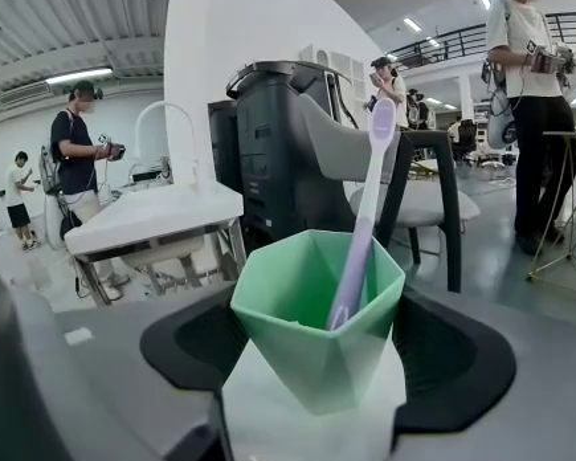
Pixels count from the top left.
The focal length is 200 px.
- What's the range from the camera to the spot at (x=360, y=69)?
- I'd say 216.4 centimeters.
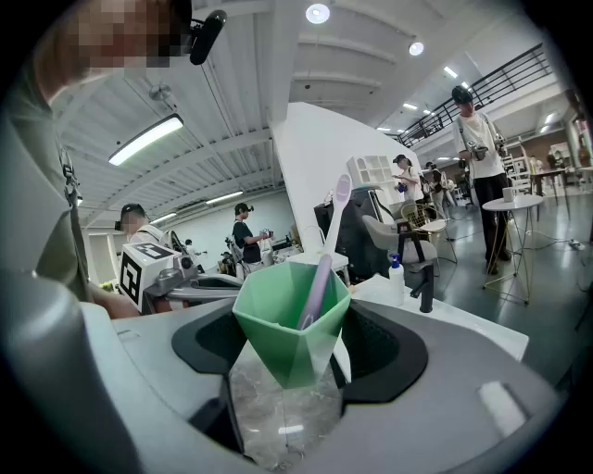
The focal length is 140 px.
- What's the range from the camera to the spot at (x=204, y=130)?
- I'd say 158.7 centimeters.
